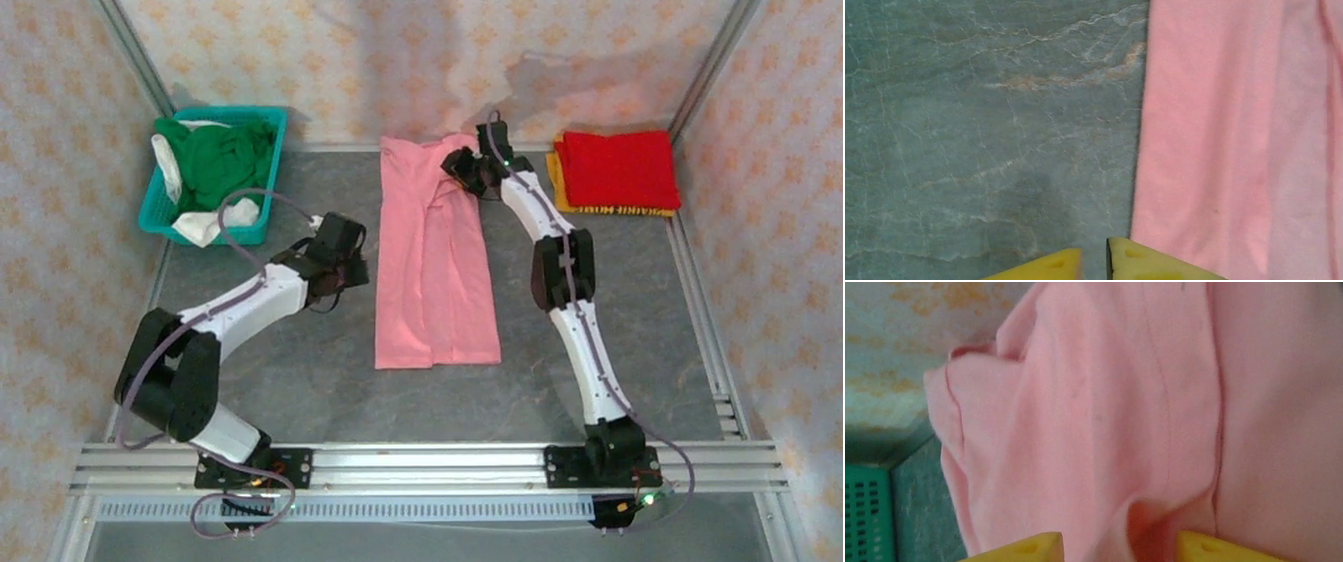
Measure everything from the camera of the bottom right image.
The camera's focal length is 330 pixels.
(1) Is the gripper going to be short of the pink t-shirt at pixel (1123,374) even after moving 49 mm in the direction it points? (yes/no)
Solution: no
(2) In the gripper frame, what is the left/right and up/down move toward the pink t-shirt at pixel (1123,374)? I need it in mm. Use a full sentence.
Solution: Aligning the claw with the pink t-shirt at pixel (1123,374) in the gripper frame takes 1 mm to the right and 42 mm up.
